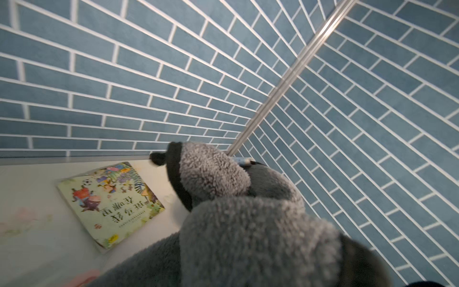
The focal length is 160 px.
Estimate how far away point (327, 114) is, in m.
0.59
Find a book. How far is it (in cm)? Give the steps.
Location: (113, 203)
Opposite edges: (90, 171), (134, 230)
Size in pixels = sqrt((134 - 90)^2 + (230 - 171)^2) = 74 px
Physical size: about 18.8 cm
Depth = focal length * physical size / size in pixels = 160 * 18.8 / 74 = 40.6 cm
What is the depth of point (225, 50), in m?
0.44
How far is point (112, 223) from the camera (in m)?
0.37
